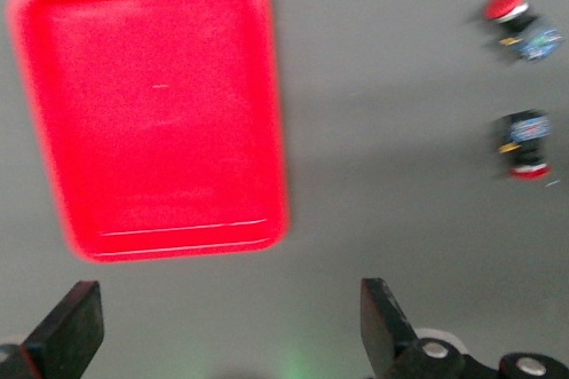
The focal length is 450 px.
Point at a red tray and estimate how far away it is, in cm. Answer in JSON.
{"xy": [149, 66], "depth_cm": 49.9}
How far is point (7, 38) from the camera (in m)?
0.489
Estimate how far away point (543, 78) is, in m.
0.509
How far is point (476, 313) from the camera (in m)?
0.616
